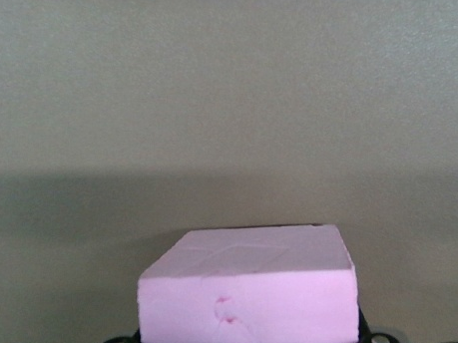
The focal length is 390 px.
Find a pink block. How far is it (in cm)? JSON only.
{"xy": [248, 310], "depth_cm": 10.6}
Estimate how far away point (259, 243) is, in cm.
14.3
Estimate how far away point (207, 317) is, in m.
0.107
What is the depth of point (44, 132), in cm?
17.9
